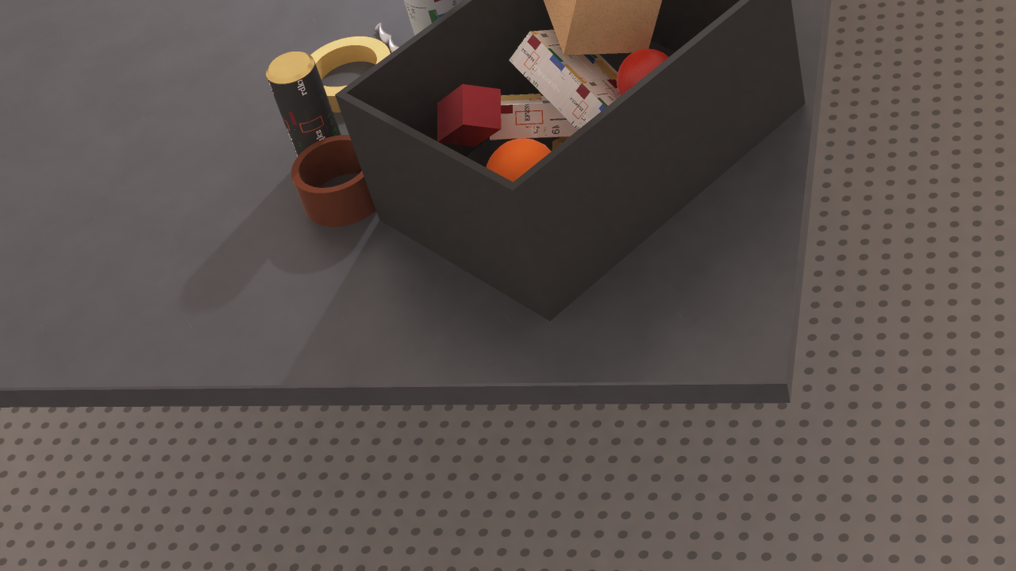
**Roughly how much farther back than the block at pixel (x=469, y=115) is the spot at (x=235, y=453)?**
0.85 meters

**Roughly how much farther back than the spot at (x=552, y=31) is the spot at (x=360, y=488)?**
0.70 meters

**Roughly how much farther back than the spot at (x=518, y=291) is the spot at (x=398, y=31)?**
0.39 meters

**please estimate depth for the can at pixel (x=302, y=99)**
1.96 meters

